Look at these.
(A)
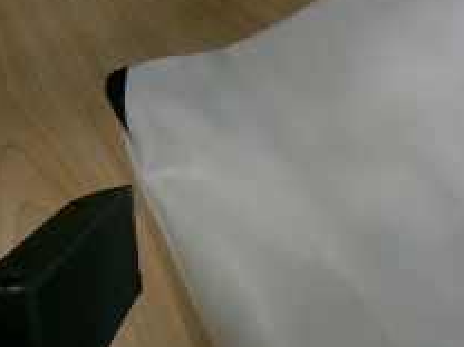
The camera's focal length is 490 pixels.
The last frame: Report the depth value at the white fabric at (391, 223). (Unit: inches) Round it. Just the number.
6
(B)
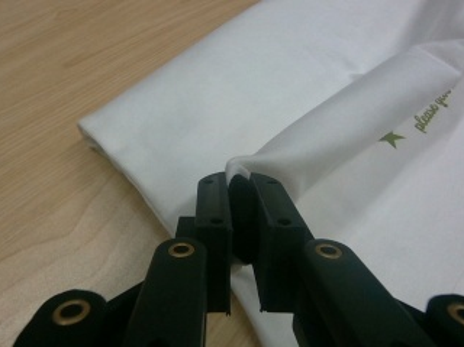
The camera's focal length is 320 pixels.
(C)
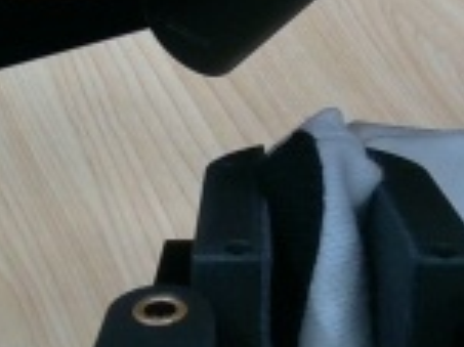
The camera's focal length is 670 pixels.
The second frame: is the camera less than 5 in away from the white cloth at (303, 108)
No.
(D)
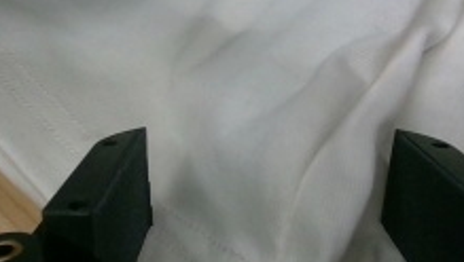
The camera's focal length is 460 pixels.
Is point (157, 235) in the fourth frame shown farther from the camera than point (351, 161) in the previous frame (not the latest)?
No.
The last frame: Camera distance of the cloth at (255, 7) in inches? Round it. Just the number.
5
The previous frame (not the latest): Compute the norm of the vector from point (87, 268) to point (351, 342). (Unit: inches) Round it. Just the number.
6
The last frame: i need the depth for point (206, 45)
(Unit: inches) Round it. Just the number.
5
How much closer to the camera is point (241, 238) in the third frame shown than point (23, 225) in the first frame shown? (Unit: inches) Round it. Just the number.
3
